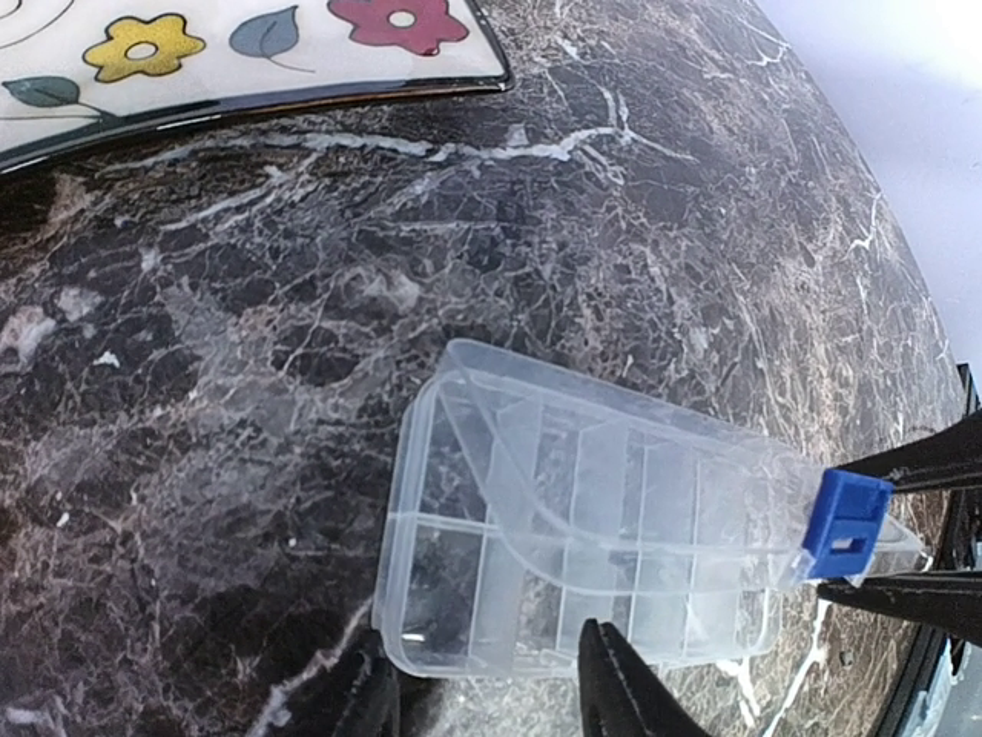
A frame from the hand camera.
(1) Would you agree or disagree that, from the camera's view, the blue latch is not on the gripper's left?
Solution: agree
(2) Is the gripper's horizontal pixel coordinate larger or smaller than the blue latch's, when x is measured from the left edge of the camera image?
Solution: smaller
